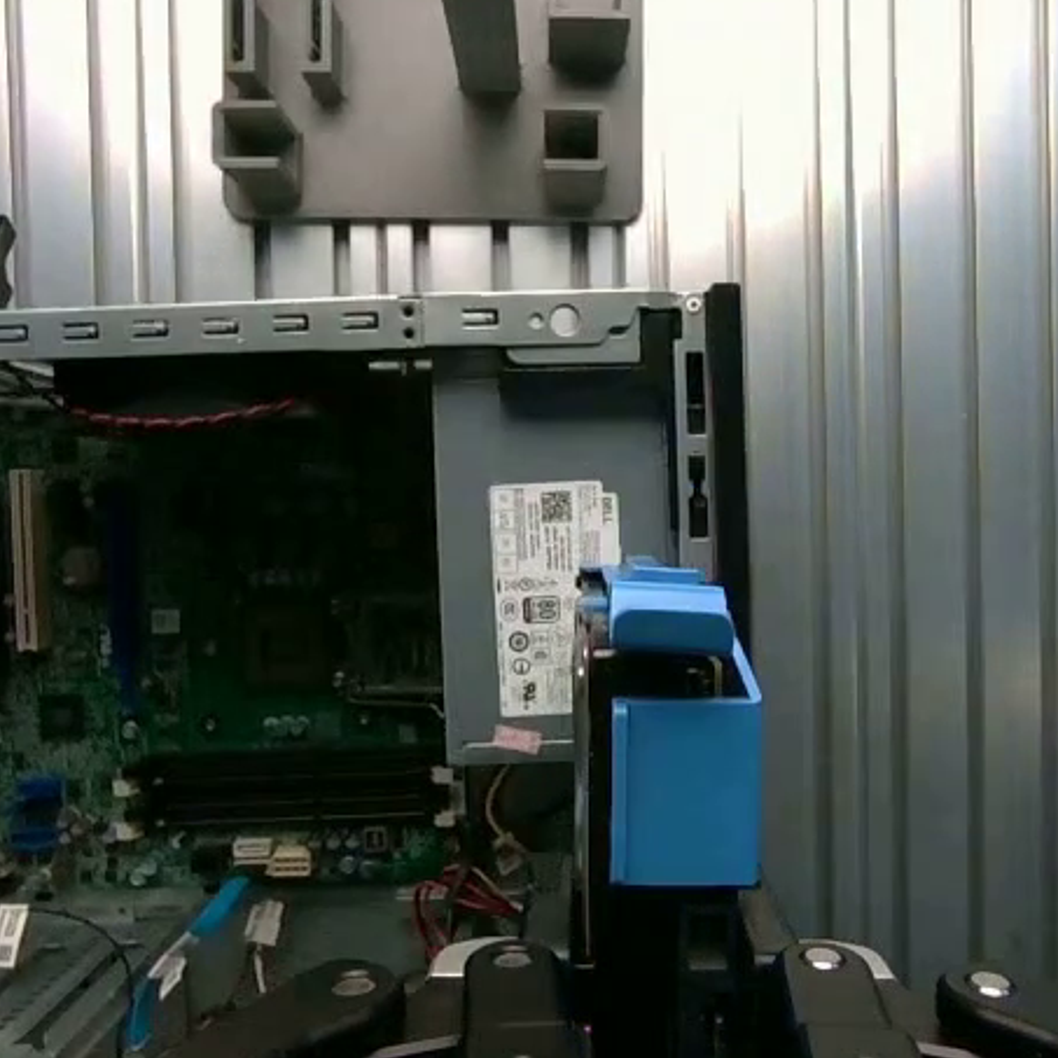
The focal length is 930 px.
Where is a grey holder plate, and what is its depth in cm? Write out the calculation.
Position in the image: (346, 117)
Edges: (225, 93), (641, 93)
Size in the image = 641 - 225 = 416 px
True size ≈ 20.4 cm
Depth = focal length × true size / size in the image = 930 × 20.4 / 416 = 45.6 cm
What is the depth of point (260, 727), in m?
0.446
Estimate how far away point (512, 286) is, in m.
0.464
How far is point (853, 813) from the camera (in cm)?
47.6
